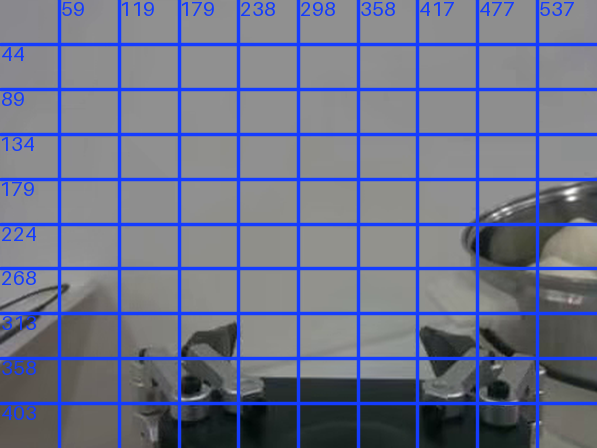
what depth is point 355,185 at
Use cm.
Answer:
68.2 centimeters
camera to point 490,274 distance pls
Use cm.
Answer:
33.5 centimeters
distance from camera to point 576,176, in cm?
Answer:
66.2 centimeters
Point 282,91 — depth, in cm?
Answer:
65.6 centimeters
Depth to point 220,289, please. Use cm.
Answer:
71.9 centimeters
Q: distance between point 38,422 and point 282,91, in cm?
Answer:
65.6 centimeters
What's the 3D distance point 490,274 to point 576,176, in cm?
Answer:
43.4 centimeters
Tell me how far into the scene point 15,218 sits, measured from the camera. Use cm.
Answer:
70.3 centimeters
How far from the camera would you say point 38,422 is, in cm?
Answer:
76.8 centimeters
